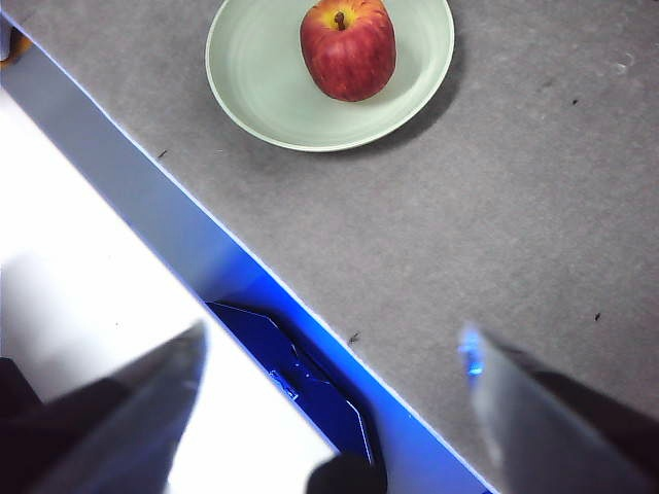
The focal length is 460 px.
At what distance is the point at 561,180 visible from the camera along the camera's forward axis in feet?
1.12

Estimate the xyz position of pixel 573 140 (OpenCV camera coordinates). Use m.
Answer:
(0.176, -0.079, 0.349)

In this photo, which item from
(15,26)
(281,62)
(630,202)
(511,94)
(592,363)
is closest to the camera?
(592,363)

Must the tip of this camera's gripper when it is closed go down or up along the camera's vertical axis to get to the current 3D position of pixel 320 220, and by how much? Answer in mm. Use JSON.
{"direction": "up", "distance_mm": 45}

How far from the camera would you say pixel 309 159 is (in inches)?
14.55

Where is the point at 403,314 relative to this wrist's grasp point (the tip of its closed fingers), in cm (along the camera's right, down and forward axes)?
(4.6, 2.2, 19.2)

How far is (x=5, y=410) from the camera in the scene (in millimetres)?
334

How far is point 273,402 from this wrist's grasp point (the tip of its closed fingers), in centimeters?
21.0

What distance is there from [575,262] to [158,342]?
303mm

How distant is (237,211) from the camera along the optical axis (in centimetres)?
36.2

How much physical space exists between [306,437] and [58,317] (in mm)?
215

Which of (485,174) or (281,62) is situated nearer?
(485,174)

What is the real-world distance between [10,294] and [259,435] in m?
0.23

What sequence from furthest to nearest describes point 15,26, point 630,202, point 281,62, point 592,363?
point 15,26 → point 281,62 → point 630,202 → point 592,363

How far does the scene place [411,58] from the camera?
1.259ft

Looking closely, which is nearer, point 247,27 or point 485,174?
point 485,174

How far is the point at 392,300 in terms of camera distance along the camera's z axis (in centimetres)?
32.9

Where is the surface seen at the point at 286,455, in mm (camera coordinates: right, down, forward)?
(-34, 139, 309)

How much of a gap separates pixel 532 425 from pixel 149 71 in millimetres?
421

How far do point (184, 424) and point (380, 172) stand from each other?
0.27 metres

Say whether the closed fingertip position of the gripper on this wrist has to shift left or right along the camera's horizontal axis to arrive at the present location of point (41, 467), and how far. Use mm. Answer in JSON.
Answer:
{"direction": "left", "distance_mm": 42}

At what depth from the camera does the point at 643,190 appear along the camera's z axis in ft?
1.09

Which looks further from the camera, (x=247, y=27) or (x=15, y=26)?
(x=15, y=26)

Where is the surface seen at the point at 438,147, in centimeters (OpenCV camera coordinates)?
(7.8, -7.6, 36.0)

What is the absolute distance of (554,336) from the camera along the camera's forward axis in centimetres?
30.9

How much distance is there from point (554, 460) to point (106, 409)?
8.4 cm

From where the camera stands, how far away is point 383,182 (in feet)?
1.17
